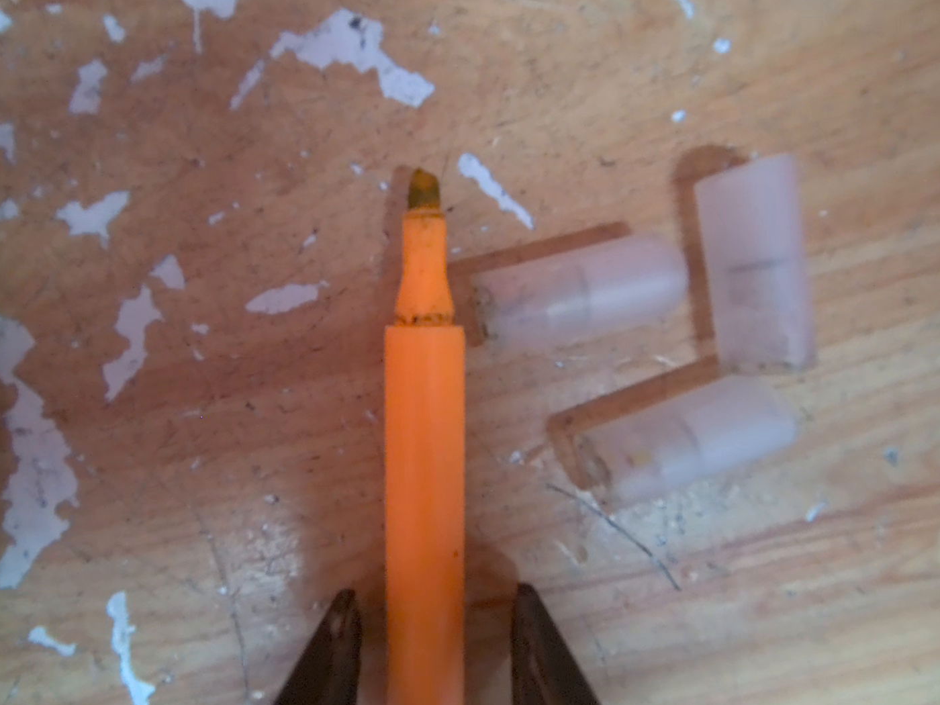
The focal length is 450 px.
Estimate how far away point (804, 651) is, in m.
0.100
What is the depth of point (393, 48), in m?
0.088
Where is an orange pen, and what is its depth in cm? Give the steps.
Location: (421, 340)
Edge pixels: (385, 471), (463, 471)
Span in the image = 463 - 385 = 78 px
Physical span ≈ 1.5 cm
Distance = focal length × physical span / span in the image = 450 × 1.5 / 78 = 8.7 cm
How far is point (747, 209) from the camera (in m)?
0.081
